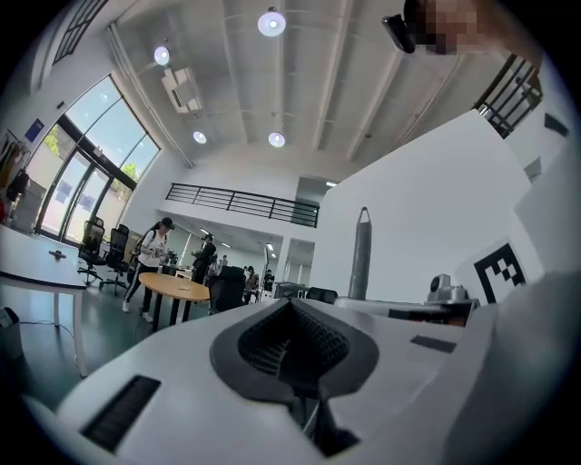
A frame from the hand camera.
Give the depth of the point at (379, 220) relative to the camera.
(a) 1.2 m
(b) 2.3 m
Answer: a
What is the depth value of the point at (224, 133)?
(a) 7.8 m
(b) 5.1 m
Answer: b
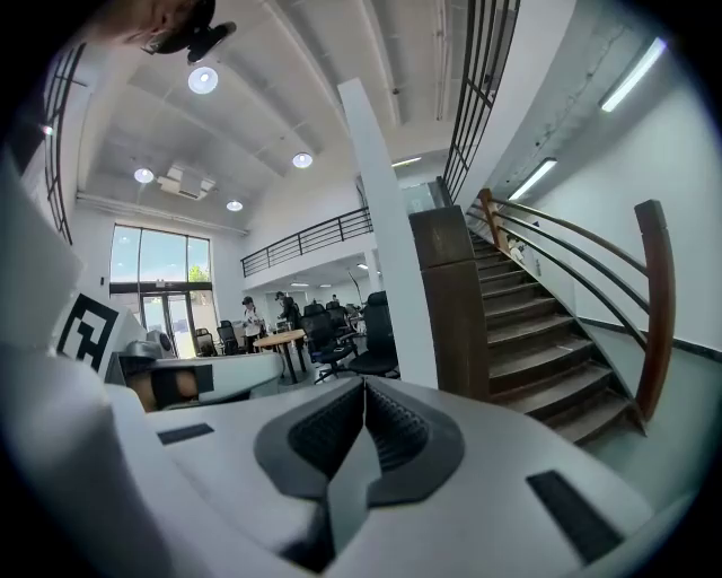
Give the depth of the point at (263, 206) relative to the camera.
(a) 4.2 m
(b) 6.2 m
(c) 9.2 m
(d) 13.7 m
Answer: b
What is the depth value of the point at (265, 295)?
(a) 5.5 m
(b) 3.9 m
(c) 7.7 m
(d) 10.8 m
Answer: c
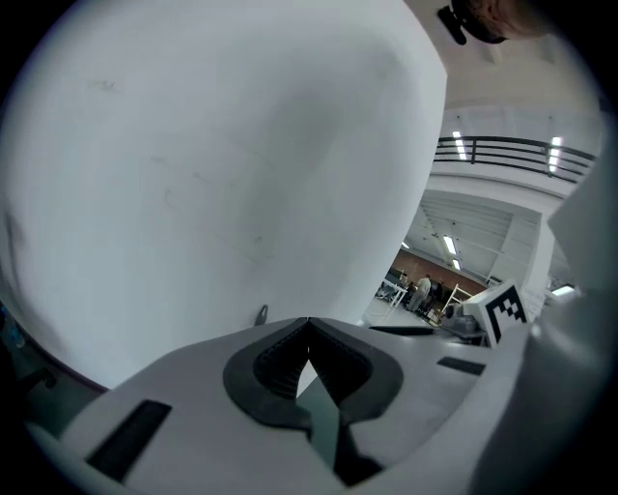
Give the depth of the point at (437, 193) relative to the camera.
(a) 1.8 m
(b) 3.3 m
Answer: a
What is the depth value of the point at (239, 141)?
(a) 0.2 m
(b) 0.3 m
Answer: a
